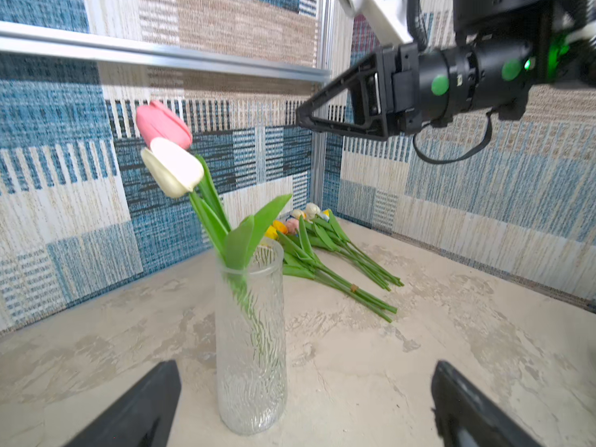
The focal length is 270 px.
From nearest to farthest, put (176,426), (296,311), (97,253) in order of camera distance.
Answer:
(176,426)
(296,311)
(97,253)

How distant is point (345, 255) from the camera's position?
0.633 m

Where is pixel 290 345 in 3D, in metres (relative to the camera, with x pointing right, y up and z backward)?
(-0.011, -0.175, -0.416)

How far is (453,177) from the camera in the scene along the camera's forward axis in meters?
0.652

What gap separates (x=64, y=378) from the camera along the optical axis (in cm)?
36.1

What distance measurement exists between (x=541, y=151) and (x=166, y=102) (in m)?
0.747

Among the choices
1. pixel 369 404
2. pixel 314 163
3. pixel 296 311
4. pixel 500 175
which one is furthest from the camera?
pixel 314 163

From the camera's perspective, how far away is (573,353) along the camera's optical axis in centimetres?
41.8

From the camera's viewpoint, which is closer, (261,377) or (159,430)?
(159,430)

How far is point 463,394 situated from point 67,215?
589 millimetres

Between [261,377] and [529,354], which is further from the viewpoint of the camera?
[529,354]

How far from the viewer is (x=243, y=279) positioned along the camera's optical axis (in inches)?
9.41

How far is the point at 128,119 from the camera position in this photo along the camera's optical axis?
1.617 ft

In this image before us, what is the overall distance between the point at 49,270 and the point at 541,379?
780mm

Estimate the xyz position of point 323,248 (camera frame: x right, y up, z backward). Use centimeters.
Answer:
(6.4, -5.7, -67.3)

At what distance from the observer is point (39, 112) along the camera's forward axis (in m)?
0.406

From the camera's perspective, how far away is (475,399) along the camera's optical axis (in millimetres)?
75

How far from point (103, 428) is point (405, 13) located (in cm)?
30.3

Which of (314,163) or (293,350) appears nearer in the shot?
(293,350)

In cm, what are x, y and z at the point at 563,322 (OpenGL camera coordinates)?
(47.5, -16.5, -47.6)

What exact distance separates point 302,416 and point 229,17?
678mm

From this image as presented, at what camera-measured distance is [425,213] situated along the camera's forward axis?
723mm

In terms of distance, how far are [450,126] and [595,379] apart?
491mm
